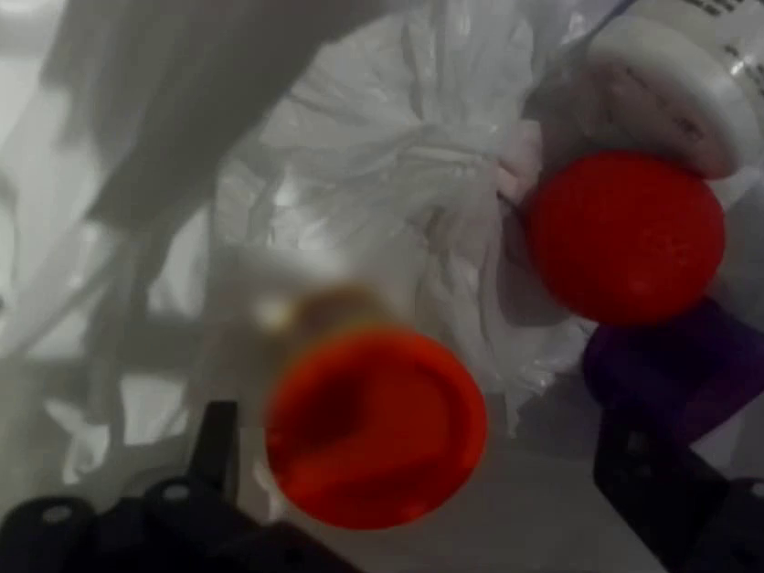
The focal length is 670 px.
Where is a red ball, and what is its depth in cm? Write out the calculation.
Location: (624, 237)
Opposite edges: (624, 151), (624, 325)
Size in the image = 325 - 151 = 174 px
Physical size ~ 4.3 cm
Distance from the camera = focal length * physical size / size in the image = 670 * 4.3 / 174 = 16.6 cm
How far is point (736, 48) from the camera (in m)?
0.14
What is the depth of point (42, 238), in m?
0.18
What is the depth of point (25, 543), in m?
0.10
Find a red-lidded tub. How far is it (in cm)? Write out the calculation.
Location: (379, 429)
Opposite edges: (302, 509), (422, 336)
Size in the image = sqrt((422 - 302)**2 + (509 - 336)**2) = 211 px
Physical size ~ 4.7 cm
Distance from the camera = focal length * physical size / size in the image = 670 * 4.7 / 211 = 14.9 cm
